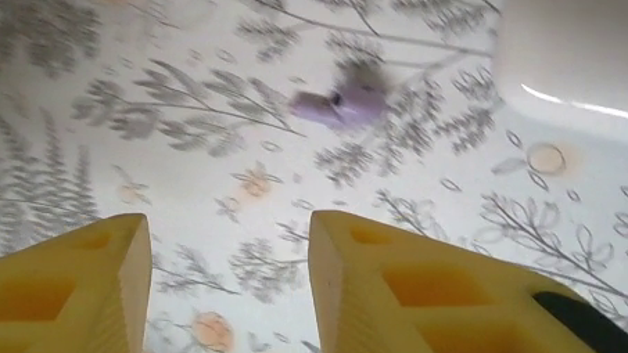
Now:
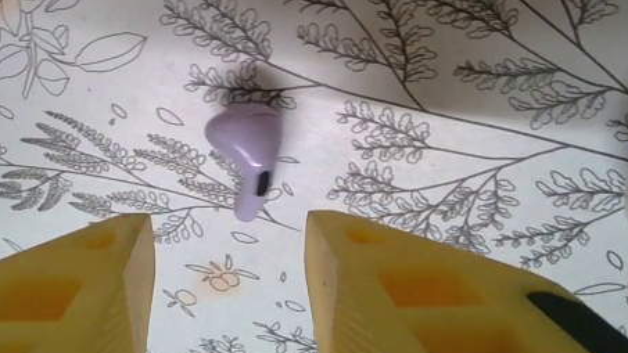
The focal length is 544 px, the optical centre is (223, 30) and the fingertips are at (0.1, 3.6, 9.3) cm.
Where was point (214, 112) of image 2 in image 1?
[253, 50]
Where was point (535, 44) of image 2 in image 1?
out of view
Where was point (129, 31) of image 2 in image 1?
out of view
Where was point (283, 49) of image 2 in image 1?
[292, 1]
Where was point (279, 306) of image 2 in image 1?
[295, 206]
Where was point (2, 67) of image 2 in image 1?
[129, 31]
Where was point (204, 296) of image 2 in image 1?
[244, 202]
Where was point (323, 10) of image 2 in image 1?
out of view
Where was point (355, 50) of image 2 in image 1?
out of view
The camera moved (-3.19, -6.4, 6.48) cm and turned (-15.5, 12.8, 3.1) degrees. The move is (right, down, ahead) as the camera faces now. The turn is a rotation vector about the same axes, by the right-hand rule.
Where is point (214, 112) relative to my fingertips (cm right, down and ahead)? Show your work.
Same point in image 1: (253, 50)
Lens distortion: small
Corrected for the turn = (253, 50) rotated by (15.5, -12.8, -3.1) degrees = (126, -99)
Parallax in y = -99 − 112 = -211 px
Pixels from centre = -99 − 30 = -129 px
Depth = (focal length × move down − pixels from centre × move ahead) ÷ parallax = (544 × (-6.4) − (-129) × 6.48) ÷ (-211) = (-3481.6 − (-835.92)) ÷ (-211) = -2645.68 ÷ (-211) = 12.5 cm
Right of the camera = (x − centre x) × depth ÷ focal length = (214 − 223) × 12.5 ÷ 544 = -0.2 cm
Down from the camera = (y − centre y) × depth ÷ focal length = (112 − 30) × 12.5 ÷ 544 = 1.9 cm
Offset = (right, down, depth) − fingertips = (-0.2, 1.9, 12.5) − (0.1, 3.6, 9.3) = (-0.3, -1.7, 3.2) cm
Would the fingertips close on that exact spot? no
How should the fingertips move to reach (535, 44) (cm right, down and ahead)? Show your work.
Same point in image 1: out of view, so can't triangulate
Depth by eye ≈ 9.9 cm
Right of the camera = (x − centre x) × depth ÷ focal length = (535 − 223) × 9.9 ÷ 544 = 5.7 cm
Down from the camera = (y − centre y) × depth ÷ focal length = (44 − 30) × 9.9 ÷ 544 = 0.3 cm
Offset = (right, down, depth) − fingertips = (5.7, 0.3, 9.9) − (0.1, 3.6, 9.3) = (5.6, -3.3, 0.6) cm
Would the fingertips close on that exact spot? no
